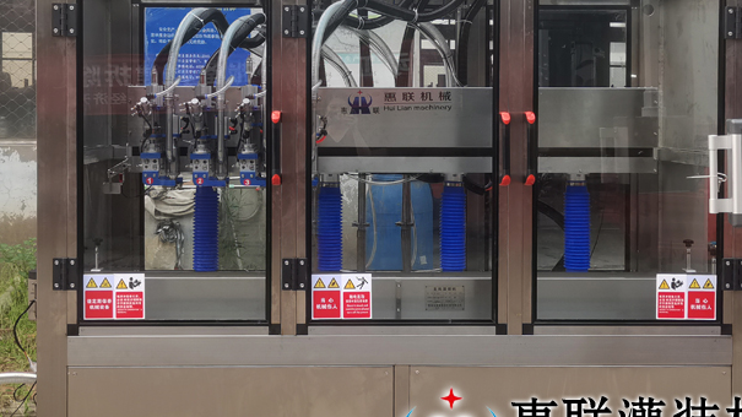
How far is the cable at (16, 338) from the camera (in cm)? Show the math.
Edge pixels: (30, 300), (31, 372)
Physical size ~ 21.0 cm
Size in pixels = sqrt((31 - 30)**2 + (372 - 300)**2) = 72 px
Focal length ~ 740 px
Distance = focal length * physical size / size in pixels = 740 * 21.0 / 72 = 215.8 cm
